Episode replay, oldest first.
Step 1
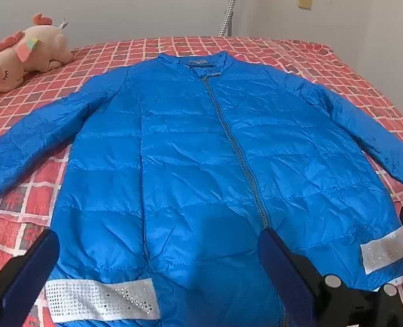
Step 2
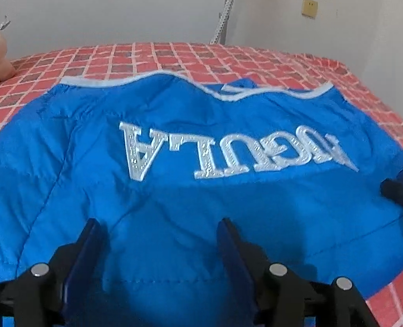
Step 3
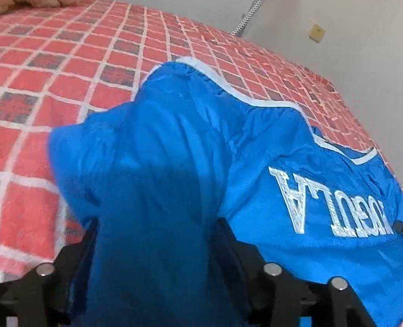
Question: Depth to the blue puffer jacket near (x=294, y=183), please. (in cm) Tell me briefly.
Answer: Its depth is about 17.0 centimeters.

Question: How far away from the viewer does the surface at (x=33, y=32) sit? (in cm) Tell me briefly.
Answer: About 27.0 centimeters from the camera.

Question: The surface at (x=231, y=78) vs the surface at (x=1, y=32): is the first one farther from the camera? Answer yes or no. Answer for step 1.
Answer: no

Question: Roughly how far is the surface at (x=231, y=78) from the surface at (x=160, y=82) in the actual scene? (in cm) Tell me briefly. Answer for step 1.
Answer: About 15.7 centimeters, straight-line.

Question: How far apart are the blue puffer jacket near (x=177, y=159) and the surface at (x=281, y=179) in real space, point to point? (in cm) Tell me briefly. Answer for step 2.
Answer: That's roughly 7.8 centimeters.

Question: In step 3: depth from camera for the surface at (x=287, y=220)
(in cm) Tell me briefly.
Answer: 14.4 centimeters, roughly.

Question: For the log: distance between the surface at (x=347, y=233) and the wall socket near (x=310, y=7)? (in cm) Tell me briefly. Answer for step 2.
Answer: Roughly 118.4 centimeters in a straight line.

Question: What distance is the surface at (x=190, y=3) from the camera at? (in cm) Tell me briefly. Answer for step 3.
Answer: About 92.2 centimeters.

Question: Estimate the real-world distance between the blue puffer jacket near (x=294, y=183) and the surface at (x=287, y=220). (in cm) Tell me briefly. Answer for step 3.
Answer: My estimate is 3.7 centimeters.

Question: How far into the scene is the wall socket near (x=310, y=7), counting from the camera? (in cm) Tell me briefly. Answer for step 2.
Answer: 89.1 centimeters or so.

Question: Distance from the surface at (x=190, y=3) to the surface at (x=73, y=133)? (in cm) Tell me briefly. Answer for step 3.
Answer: About 106.9 centimeters, straight-line.

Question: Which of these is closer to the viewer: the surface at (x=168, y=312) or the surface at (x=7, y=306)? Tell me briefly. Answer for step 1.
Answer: Pretty sure it's the surface at (x=7, y=306).

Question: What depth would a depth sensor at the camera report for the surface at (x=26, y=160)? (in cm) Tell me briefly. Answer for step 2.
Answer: Its depth is about 13.8 centimeters.

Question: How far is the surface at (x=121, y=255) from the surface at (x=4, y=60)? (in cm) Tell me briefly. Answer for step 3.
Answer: roughly 29.1 centimeters

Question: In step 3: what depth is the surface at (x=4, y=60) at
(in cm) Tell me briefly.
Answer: The surface at (x=4, y=60) sits about 20.0 centimeters away.

